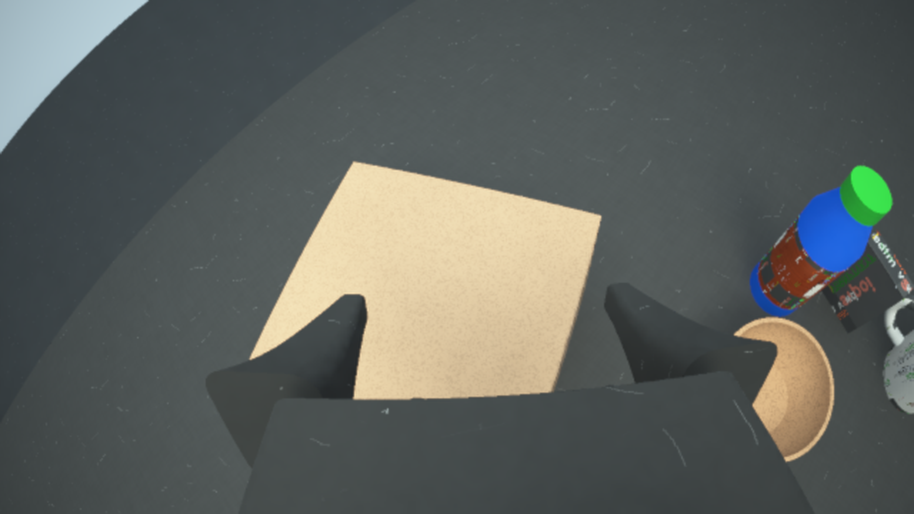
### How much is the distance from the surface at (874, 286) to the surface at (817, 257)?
0.077 m

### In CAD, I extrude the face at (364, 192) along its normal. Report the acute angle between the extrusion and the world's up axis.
0 degrees

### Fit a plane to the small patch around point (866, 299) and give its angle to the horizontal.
90 degrees

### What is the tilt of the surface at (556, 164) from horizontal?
0 degrees

